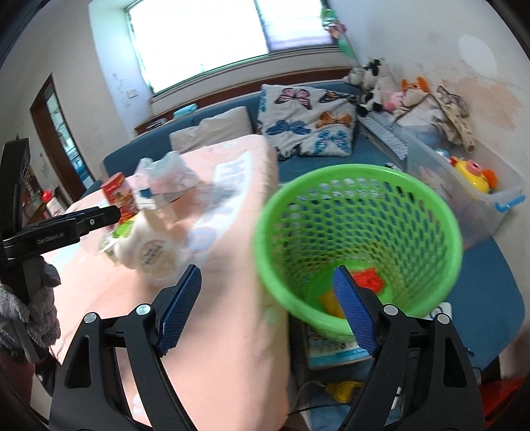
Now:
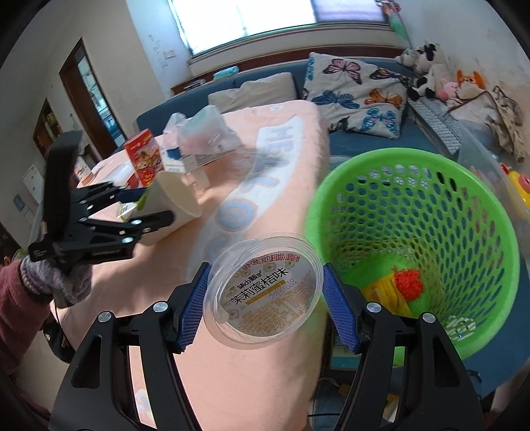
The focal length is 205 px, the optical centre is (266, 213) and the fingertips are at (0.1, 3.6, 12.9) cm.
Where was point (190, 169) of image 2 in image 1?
[160, 206]
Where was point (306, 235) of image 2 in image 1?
[254, 250]
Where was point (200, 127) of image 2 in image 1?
[166, 169]
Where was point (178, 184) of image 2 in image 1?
[150, 219]
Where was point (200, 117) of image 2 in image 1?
[165, 161]
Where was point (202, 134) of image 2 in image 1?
[168, 175]
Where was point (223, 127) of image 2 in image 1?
[185, 167]
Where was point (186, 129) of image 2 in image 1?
[154, 172]
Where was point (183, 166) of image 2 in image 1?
[153, 204]
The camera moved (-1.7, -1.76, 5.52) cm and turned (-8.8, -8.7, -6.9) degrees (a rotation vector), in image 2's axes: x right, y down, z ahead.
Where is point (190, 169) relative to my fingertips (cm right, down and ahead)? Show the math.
Same point in image 1: (160, 206)
Lens distortion: too large to triangulate
Depth ≈ 27.1 cm
Right of the camera ≈ -10.8 cm
Down from the camera ≈ -6.2 cm
Offset = (right, down, depth) − fingertips = (-10.8, -6.2, 27.1) − (0.1, 3.6, 12.9) = (-10.9, -9.8, 14.2) cm
Between the fingers? no
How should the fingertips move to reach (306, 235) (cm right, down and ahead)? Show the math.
Same point in image 1: (254, 250)
Lens distortion: small
Corrected for the turn = (254, 250) rotated by (8.8, 8.7, 6.9) degrees = (283, 218)
Shift in x = 283 − 306 = -23 px
Pixels from centre = 283 − 266 = 17 px
Depth = (focal length × move right − pixels from centre × move ahead) / shift = (205 × (-1.7) − 17 × 5.52) / (-23) = (-348.5 − 93.84) / (-23) = -442.34 / (-23) = 19.2 cm
Right of the camera = (x − centre x) × depth / focal length = (306 − 266) × 19.2 / 205 = 3.7 cm
Down from the camera = (y − centre y) × depth / focal length = (235 − 213) × 19.2 / 205 = 2.1 cm
Offset = (right, down, depth) − fingertips = (3.7, 2.1, 19.2) − (0.1, 3.6, 12.9) = (3.6, -1.5, 6.3) cm
Between the fingers? no
